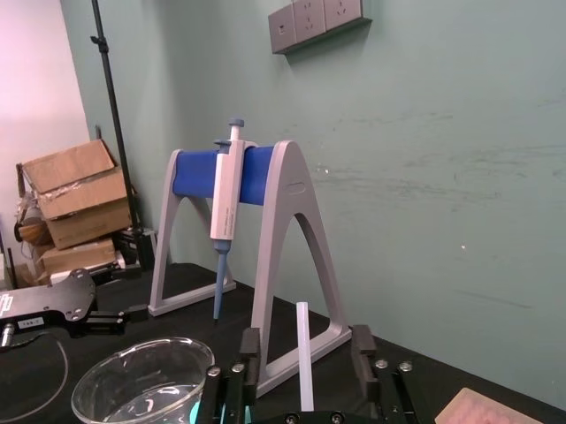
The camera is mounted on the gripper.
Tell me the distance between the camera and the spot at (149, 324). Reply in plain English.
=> Looking through the camera, the spot at (149, 324) is about 22.1 inches away.
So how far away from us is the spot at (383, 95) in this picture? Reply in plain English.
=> The spot at (383, 95) is at a depth of 26.8 inches.
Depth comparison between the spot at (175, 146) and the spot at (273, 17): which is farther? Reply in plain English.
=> Of the two, the spot at (175, 146) and the spot at (273, 17), the farther is the spot at (175, 146).
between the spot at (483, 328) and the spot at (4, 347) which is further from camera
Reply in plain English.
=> Given the spot at (483, 328) and the spot at (4, 347), the farther one from the lens is the spot at (483, 328).
